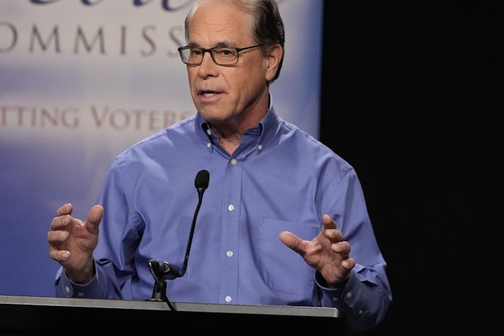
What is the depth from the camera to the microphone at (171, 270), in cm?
712.8
